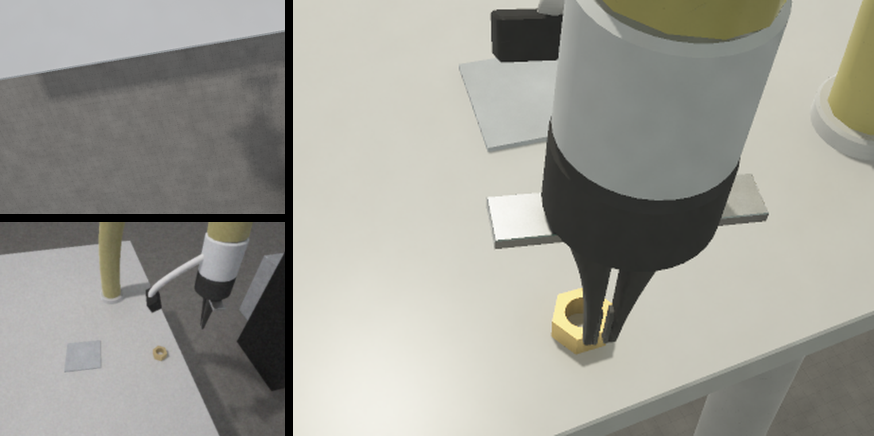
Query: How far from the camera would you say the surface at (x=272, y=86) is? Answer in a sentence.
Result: I'd estimate 4.2 ft.
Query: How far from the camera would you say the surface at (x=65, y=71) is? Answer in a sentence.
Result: I'd estimate 4.5 ft.
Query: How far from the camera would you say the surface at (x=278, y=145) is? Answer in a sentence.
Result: I'd estimate 4.6 ft.
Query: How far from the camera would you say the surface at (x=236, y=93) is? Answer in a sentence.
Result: I'd estimate 4.3 ft.
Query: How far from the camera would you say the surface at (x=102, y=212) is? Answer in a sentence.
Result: I'd estimate 5.5 ft.
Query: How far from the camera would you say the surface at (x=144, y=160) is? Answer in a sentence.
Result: I'd estimate 4.9 ft.
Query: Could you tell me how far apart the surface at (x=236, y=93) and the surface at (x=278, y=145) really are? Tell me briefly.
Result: Somewhere around 0.8 ft.
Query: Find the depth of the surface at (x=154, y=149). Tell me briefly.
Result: Approximately 4.8 ft.
